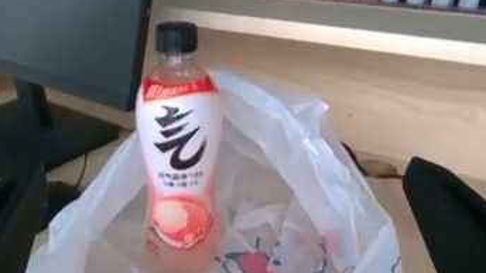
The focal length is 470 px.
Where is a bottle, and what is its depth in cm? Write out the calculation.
Location: (177, 109)
Edge pixels: (143, 151), (218, 151)
Size in the image = 218 - 143 = 75 px
Actual size ≈ 5.5 cm
Distance from the camera = focal length · actual size / size in the image = 470 · 5.5 / 75 = 34.5 cm
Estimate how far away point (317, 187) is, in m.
0.405
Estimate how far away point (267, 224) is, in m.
0.452
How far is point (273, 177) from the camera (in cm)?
46.8
